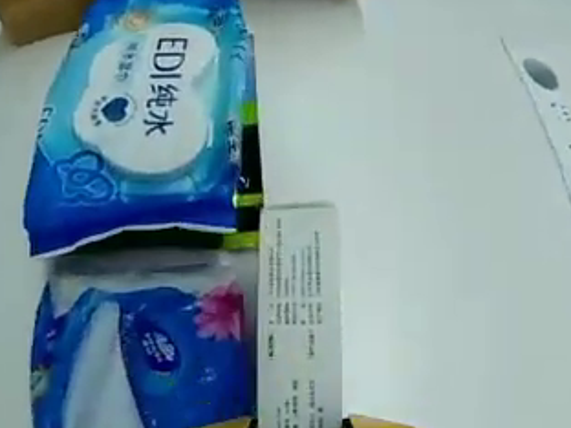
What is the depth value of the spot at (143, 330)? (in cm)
12.8 cm from the camera.
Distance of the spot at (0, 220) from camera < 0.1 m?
No
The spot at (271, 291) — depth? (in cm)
It's 13.1 cm away.
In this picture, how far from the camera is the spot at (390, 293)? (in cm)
The camera is 19.4 cm from the spot at (390, 293).
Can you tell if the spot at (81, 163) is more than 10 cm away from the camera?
Yes
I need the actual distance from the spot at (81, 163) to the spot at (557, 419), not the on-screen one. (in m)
0.301 m
